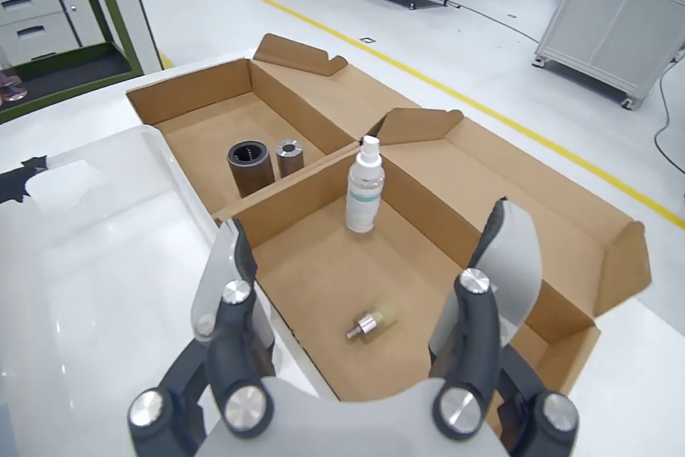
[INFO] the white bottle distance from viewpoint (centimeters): 30.2
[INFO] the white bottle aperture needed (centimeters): 3.9
